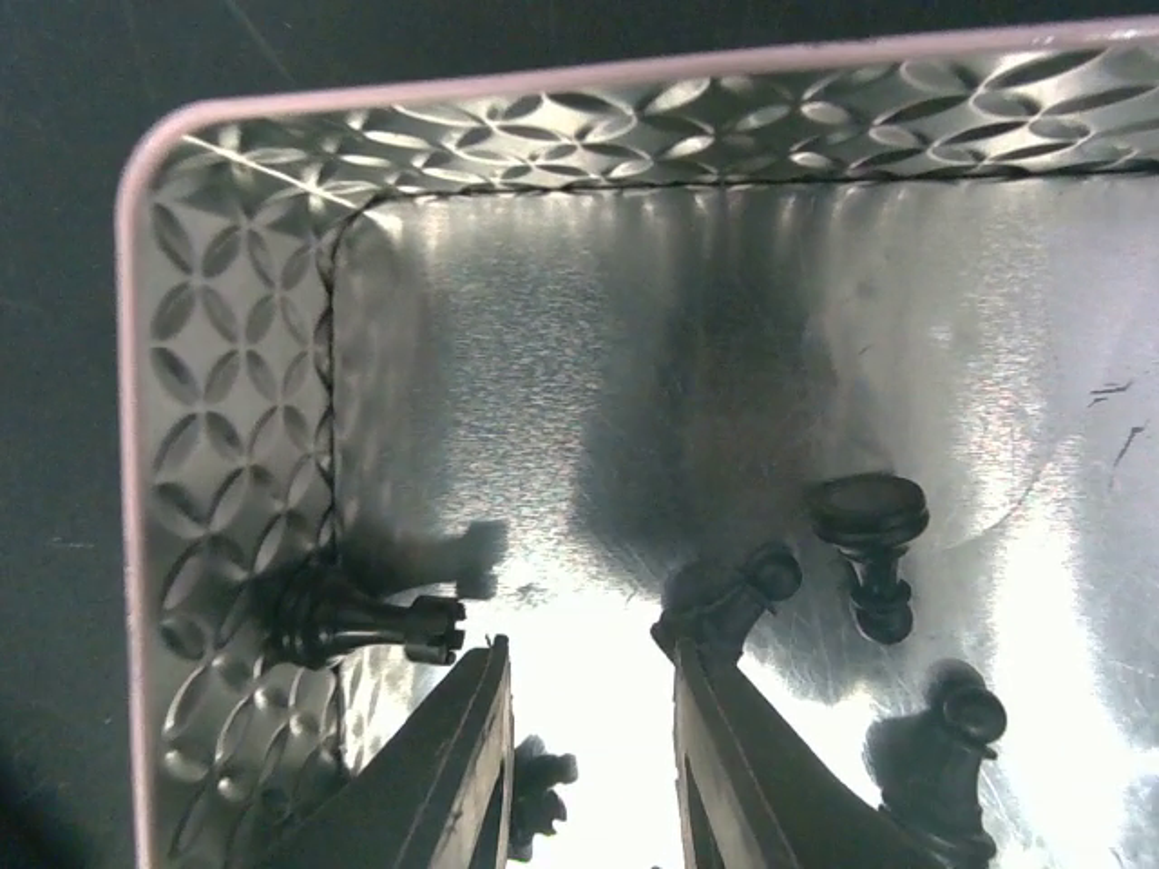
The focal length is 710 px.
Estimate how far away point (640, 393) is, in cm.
11.7
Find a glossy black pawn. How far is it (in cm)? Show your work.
Location: (871, 515)
Endpoints: (861, 474), (895, 641)
Size in the image = √((895 − 861)² + (641 − 474)²) = 170 px
True size ≈ 2.5 cm
Depth = focal length × true size ÷ size in the image = 710 × 2.5 ÷ 170 = 10.4 cm
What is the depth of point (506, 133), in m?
0.085
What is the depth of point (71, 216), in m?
0.140
